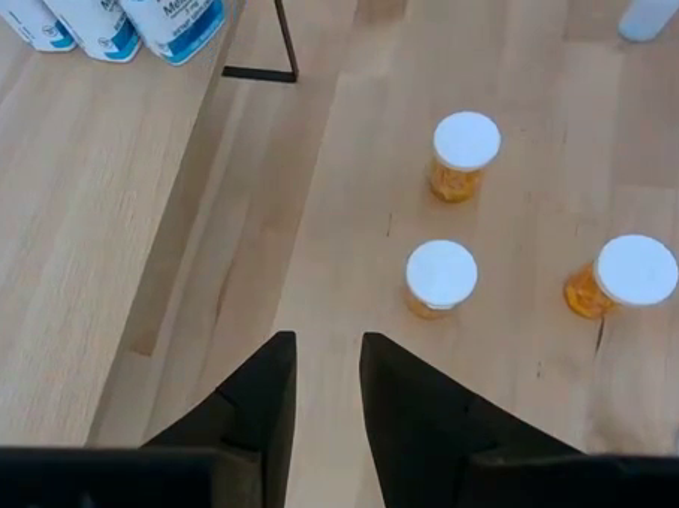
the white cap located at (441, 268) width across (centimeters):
4.4
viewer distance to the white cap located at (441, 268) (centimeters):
32.0
